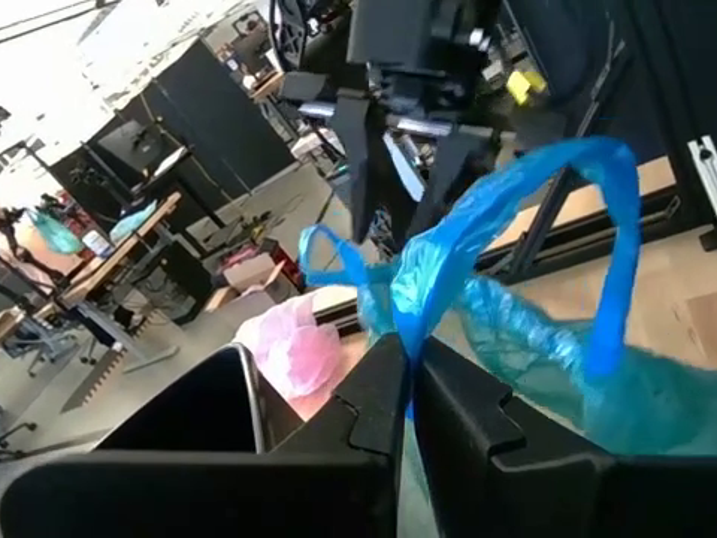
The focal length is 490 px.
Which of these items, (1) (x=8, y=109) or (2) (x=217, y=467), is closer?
(2) (x=217, y=467)

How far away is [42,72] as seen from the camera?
13.518ft

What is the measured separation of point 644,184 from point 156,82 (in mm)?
4794

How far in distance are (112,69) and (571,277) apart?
485.9cm

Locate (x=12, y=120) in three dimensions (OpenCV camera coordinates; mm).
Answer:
(-2957, -1271, 4104)

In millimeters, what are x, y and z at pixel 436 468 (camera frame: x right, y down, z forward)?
(13, 33, 80)

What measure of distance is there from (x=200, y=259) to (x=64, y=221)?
3.982 ft

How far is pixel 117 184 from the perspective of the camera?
4.163 m

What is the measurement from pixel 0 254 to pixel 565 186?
390.7cm

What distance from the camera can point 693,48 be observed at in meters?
0.456

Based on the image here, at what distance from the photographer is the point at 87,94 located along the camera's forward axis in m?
4.339

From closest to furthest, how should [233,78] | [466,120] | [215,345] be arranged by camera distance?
[466,120] → [215,345] → [233,78]

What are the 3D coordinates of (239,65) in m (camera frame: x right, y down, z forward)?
(-1.167, -2.003, 4.745)

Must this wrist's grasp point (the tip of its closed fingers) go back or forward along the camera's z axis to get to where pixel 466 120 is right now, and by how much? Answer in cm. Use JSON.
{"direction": "forward", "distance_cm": 17.1}

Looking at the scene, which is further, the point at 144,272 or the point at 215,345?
the point at 144,272

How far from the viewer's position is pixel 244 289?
10.031 feet

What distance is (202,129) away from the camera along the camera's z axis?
15.638 feet

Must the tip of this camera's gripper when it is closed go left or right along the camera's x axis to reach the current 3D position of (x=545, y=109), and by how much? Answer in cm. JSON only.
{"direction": "right", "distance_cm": 8.8}

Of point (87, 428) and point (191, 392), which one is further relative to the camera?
point (87, 428)

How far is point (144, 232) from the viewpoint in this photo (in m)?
3.762

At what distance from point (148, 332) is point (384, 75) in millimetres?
4560

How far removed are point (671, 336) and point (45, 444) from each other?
14.728ft

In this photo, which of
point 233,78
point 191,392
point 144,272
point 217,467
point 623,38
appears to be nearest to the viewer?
point 217,467

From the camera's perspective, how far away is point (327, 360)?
2.522ft

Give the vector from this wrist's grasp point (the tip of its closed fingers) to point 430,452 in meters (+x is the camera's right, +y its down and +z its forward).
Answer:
(0.002, 0.012, -0.025)

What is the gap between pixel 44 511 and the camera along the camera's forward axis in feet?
0.119

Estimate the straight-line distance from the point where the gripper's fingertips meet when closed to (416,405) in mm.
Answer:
19
